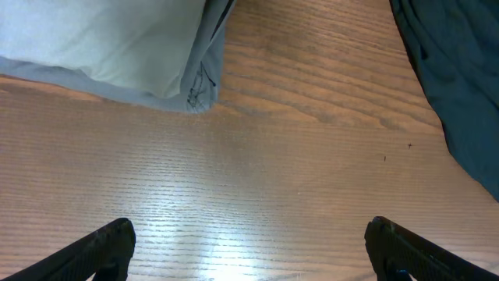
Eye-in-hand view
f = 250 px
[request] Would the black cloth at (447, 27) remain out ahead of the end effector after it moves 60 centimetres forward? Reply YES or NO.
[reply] NO
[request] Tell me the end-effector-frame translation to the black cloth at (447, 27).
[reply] right: 0.240 metres, up: 0.061 metres and forward: 0.265 metres
